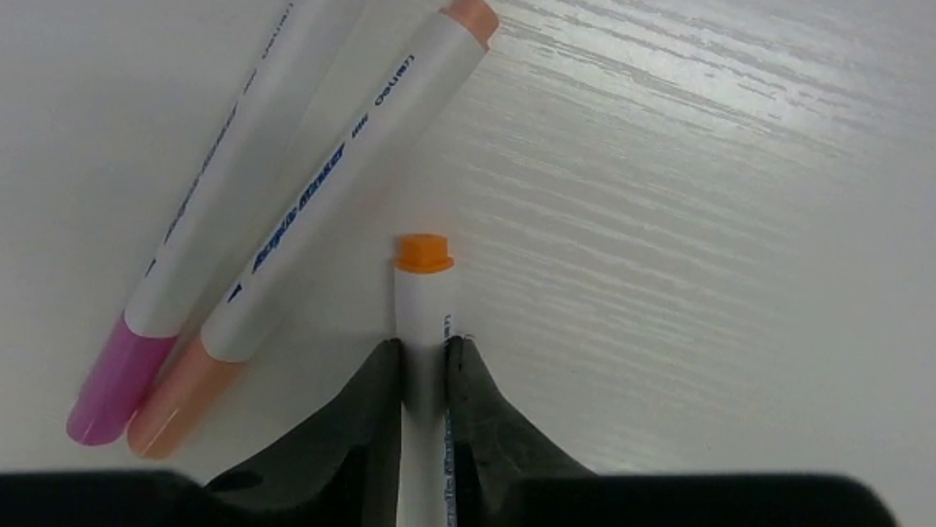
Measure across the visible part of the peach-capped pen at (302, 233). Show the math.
Real span ~ 12.1 cm
Endpoints: (135, 450), (482, 2)
Span in the image = sqrt((482 - 135)**2 + (450 - 2)**2) = 567 px
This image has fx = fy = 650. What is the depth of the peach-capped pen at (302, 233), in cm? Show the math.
Depth = focal length * real span / span in the image = 650 * 12.1 / 567 = 13.9 cm
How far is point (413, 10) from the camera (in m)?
0.130
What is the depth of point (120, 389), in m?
0.140
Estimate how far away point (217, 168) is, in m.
0.130
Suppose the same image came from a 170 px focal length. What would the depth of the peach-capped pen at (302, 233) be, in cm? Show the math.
Depth = focal length * real span / span in the image = 170 * 12.1 / 567 = 3.6 cm
